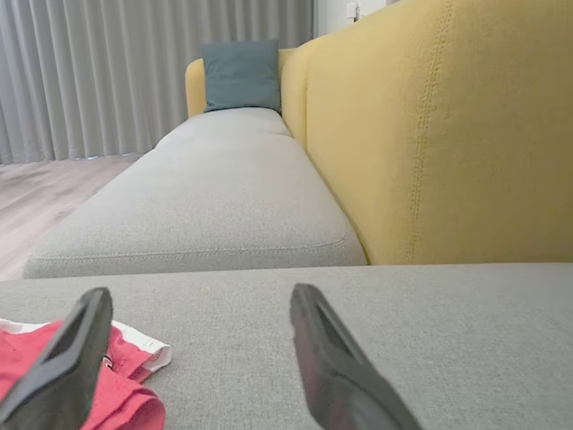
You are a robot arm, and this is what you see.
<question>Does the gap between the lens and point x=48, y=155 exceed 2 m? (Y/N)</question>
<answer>Y</answer>
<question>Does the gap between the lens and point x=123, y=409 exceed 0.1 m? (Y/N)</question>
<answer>Y</answer>
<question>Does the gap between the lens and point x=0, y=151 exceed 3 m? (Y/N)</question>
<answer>Y</answer>
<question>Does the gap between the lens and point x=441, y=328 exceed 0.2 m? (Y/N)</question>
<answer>Y</answer>
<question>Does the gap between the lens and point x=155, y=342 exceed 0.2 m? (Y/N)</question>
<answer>Y</answer>
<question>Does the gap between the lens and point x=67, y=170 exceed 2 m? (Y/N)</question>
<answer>Y</answer>
